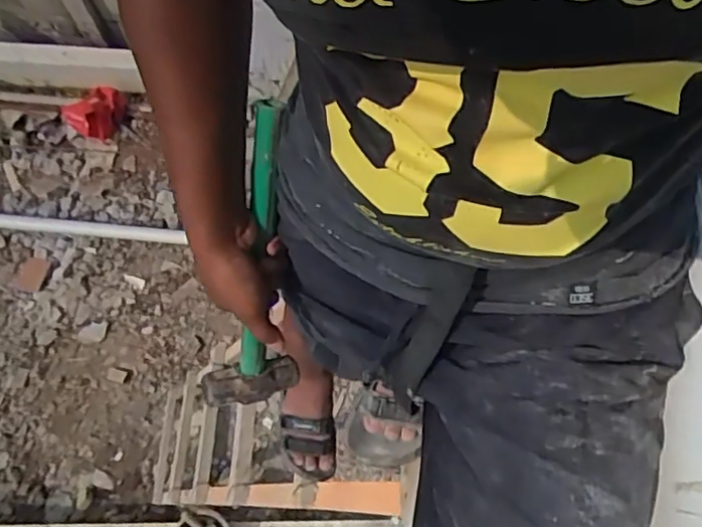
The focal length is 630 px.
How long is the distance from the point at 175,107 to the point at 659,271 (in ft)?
1.23

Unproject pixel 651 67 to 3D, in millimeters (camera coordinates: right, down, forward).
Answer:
(123, -80, 251)

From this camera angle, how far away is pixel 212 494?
1886 mm

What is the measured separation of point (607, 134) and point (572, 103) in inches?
0.95

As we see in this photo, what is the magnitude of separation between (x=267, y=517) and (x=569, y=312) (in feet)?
8.26

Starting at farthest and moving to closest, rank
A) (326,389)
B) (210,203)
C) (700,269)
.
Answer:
(326,389), (210,203), (700,269)

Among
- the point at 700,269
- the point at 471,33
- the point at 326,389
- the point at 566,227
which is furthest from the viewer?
the point at 326,389

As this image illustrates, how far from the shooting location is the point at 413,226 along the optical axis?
374 millimetres

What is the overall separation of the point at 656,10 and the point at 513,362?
0.29 metres

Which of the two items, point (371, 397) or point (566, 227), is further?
point (371, 397)

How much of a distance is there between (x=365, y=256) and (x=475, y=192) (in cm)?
17.8

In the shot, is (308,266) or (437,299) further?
(308,266)

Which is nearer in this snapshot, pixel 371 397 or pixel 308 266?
pixel 308 266

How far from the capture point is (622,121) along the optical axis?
11.33 inches

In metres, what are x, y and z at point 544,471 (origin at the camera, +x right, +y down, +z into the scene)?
(0.134, 0.144, 0.437)

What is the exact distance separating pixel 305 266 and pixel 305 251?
0.071ft

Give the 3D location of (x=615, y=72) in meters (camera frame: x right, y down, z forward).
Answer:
(0.111, -0.080, 0.257)

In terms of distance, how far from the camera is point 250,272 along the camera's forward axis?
21.79 inches

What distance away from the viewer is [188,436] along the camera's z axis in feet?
8.06

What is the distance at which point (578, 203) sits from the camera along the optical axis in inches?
12.61

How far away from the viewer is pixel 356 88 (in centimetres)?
33.4

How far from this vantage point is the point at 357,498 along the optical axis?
117.3 centimetres

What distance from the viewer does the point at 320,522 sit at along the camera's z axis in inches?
106.12
